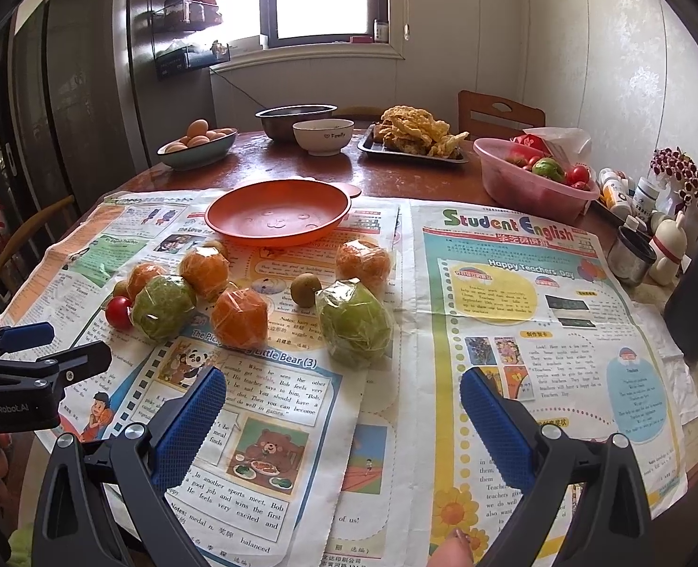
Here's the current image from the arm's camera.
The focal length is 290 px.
Input: For the spot at (256, 66) and the white bowl seen at (323, 136), how much farther from the camera is the first? Reply in plain English.
Output: It's 22.1 in deeper.
Input: By how much does the camera's distance to the steel bowl seen at (295, 119) exceed its distance to the red tomato seen at (119, 312)? Reply in plain English.
Output: The gap is 13.5 in.
Input: I need to know: is the spot at (515, 355) nearer the camera than the round wooden table seen at (408, 178) is? Answer yes or no.
Output: Yes
Input: I'm trying to figure out how much farther back the spot at (524, 368) is than the spot at (389, 480). Any idea? Reply in plain English.
Output: Close to 1.8 in.
Input: What's the 3D distance the red tomato seen at (119, 312) to the empty orange plate seen at (276, 216)? Reply in plain English.
Output: ~7.7 in
